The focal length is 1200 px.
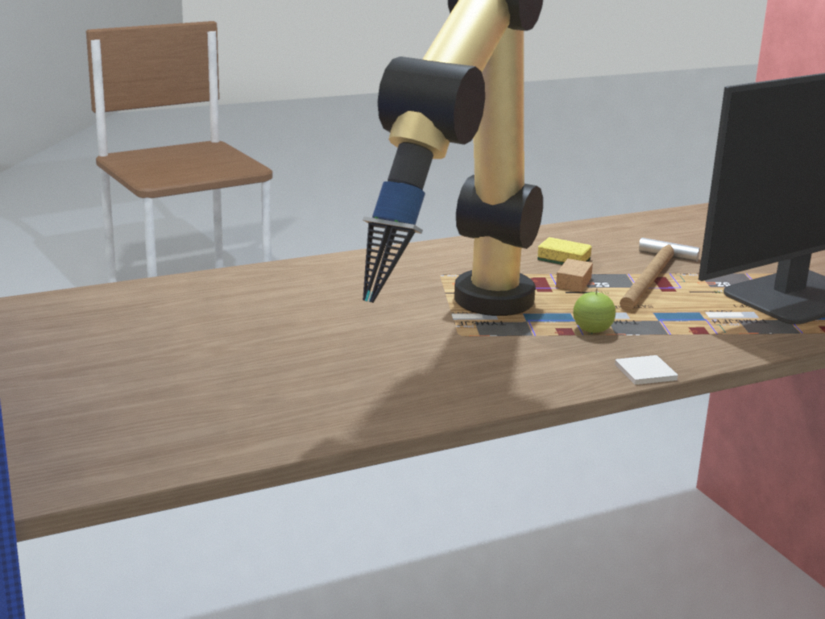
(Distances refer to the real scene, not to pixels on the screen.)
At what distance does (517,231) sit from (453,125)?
14.96 inches

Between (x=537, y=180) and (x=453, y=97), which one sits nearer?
(x=453, y=97)

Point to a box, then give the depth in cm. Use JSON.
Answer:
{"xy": [574, 275], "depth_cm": 207.7}

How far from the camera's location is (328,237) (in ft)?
14.730

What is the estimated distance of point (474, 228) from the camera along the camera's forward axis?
194.9 cm

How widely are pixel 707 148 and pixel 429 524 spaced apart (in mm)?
3635

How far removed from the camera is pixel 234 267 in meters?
2.137

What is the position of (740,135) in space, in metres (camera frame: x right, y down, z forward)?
(0.510, -0.270, 1.857)

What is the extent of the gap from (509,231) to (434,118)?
387 millimetres

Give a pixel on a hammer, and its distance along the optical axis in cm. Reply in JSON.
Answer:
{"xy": [656, 267], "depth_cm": 214.3}

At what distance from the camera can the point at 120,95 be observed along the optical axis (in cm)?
373.0

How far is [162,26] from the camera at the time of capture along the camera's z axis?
3726 millimetres

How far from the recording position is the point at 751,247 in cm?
196.7

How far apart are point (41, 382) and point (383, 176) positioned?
11.885 ft

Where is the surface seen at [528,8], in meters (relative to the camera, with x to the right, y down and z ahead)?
(0.169, -0.439, 1.744)

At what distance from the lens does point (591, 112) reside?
6.446 meters

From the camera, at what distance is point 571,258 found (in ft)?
7.185

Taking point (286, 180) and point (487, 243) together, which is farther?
point (286, 180)

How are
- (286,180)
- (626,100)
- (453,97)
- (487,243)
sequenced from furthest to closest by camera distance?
1. (626,100)
2. (286,180)
3. (487,243)
4. (453,97)
